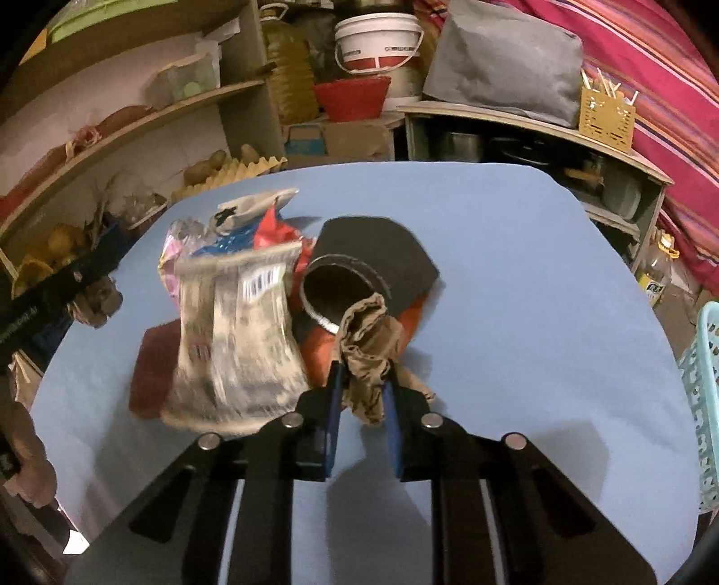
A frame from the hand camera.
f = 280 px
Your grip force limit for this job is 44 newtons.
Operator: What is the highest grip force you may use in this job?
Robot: 44 newtons
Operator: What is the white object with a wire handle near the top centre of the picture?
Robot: It is a plastic bucket.
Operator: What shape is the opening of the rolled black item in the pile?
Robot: Round, like a tube
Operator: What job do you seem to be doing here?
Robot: Picking up scraps and used wrappers from a table.
Operator: Is the spot at column 421, row 274 nearer to the camera than the spot at column 284, row 287, or the other way round?
Robot: spot at column 284, row 287
Operator: Which is the more faraway one, the spot at column 376, row 438 or the spot located at column 360, row 270?
Robot: spot located at column 360, row 270
